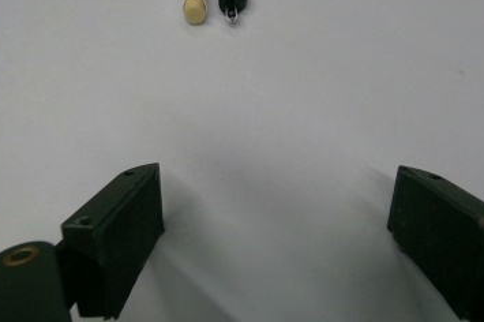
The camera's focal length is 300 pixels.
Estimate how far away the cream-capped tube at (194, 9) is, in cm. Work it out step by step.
Actual size ≈ 1.1 cm
Endpoints: (183, 9), (206, 9)
Apparent size = 206 − 183 = 23 px
Distance = focal length × actual size ÷ apparent size = 300 × 1.1 ÷ 23 = 14.3 cm
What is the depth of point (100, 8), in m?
0.160
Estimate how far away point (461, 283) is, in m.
0.062
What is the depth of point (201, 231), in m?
0.102
